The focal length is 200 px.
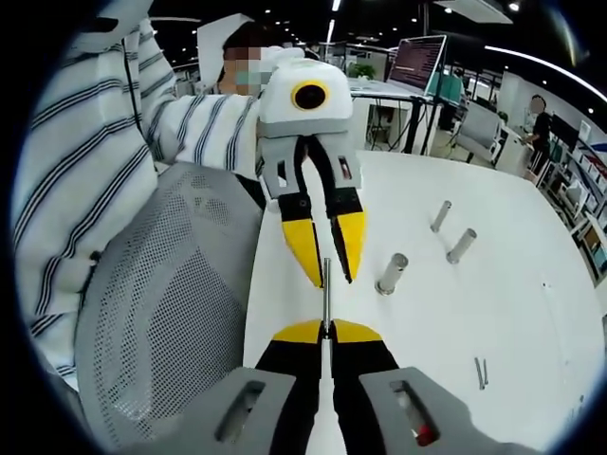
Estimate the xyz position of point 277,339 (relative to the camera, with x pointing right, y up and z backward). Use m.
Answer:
(-0.017, -0.048, -0.079)

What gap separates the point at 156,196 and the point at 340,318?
10.63 inches

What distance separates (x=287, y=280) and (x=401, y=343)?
0.167 meters

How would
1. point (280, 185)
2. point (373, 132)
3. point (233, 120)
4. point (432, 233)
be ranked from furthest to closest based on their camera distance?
point (373, 132), point (432, 233), point (233, 120), point (280, 185)

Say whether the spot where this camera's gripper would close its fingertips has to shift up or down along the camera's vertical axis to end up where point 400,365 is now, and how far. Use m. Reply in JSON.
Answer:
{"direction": "down", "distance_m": 0.091}

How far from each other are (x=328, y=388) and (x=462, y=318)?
0.656ft

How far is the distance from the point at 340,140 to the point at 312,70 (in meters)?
0.069

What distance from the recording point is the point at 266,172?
150mm

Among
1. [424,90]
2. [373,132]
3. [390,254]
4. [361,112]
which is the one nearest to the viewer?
[390,254]

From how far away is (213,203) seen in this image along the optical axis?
10.57 inches

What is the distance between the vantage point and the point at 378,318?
22.1 centimetres

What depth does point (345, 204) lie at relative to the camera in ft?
0.471

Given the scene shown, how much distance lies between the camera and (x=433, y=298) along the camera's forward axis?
23.3 cm

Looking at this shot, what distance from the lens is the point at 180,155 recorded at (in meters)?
0.216

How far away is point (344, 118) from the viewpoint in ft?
0.482

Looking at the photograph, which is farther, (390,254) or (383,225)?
(383,225)

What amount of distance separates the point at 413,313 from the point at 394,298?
3.5cm

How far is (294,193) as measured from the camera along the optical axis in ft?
0.467

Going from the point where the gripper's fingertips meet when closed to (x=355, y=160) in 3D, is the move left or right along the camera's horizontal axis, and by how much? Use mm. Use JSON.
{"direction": "right", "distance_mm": 28}

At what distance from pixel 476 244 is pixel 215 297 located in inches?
17.68

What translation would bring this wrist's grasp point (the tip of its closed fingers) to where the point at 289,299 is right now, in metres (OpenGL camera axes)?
(-0.037, -0.023, -0.116)

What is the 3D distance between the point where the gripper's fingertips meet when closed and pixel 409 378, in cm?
8.3

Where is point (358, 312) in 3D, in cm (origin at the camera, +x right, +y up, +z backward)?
(5.2, -9.8, -22.8)

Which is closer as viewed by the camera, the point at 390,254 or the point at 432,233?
the point at 390,254

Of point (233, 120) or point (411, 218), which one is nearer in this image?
point (233, 120)

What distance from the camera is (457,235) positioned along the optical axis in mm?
310

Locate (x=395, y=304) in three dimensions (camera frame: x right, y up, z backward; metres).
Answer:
(0.103, -0.094, -0.232)
